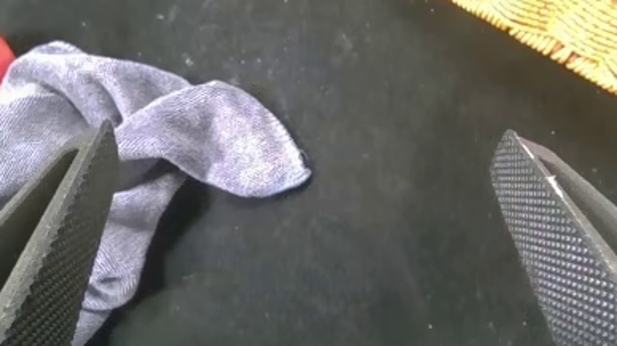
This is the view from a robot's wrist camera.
<question>The spot at (171, 131): more than 500 millimetres from the lens or not?</question>
<answer>no</answer>
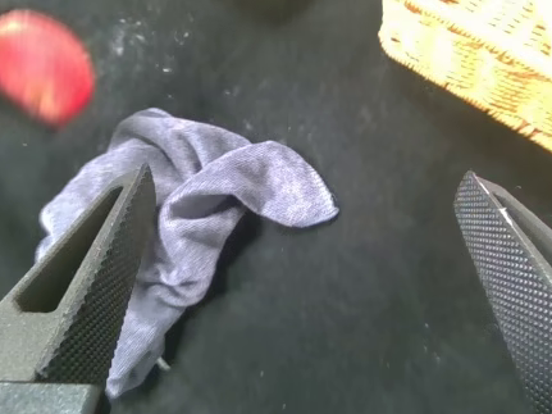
<question>The spot at (465, 162): more than 700 millimetres from the lens or not?</question>
<answer>no</answer>
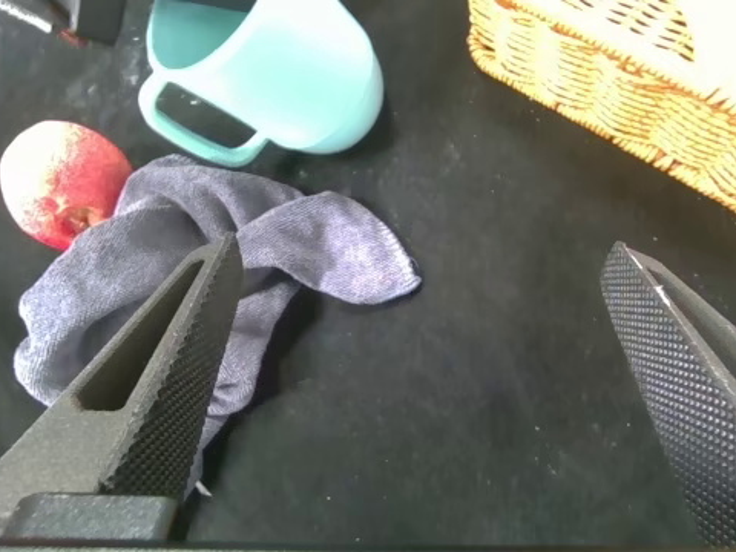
<question>The spot at (128, 45): more than 200 millimetres from the lens or not?</question>
<answer>yes</answer>
